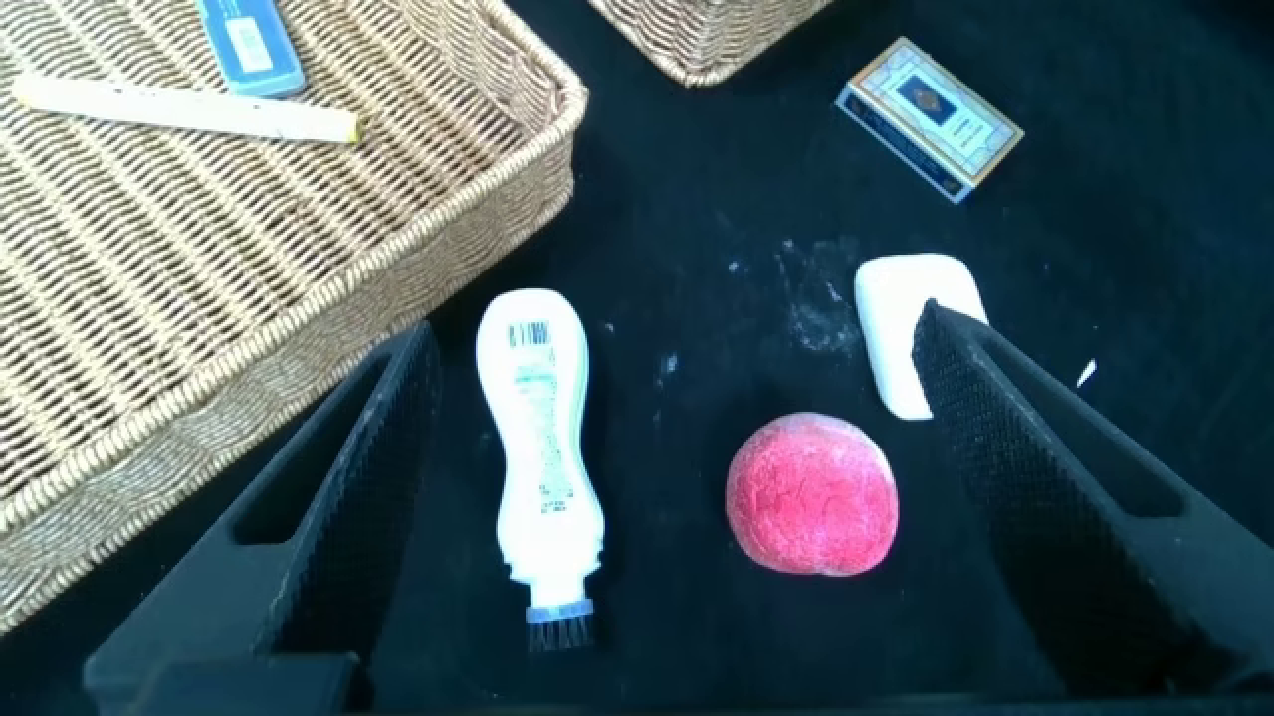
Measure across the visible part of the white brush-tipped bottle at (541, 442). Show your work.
Physical size: about 14.6 cm
Edge pixels: (524, 291), (566, 647)
Size in the image = sqrt((566 - 524)^2 + (647 - 291)^2) = 358 px
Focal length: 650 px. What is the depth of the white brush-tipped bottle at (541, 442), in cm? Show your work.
Distance from the camera = focal length * physical size / size in the image = 650 * 14.6 / 358 = 26.5 cm
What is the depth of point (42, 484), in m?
0.201
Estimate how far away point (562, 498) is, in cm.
25.1
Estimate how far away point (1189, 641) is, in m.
0.063
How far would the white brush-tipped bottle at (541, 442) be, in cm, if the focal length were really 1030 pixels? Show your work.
Distance from the camera = focal length * physical size / size in the image = 1030 * 14.6 / 358 = 42.0 cm
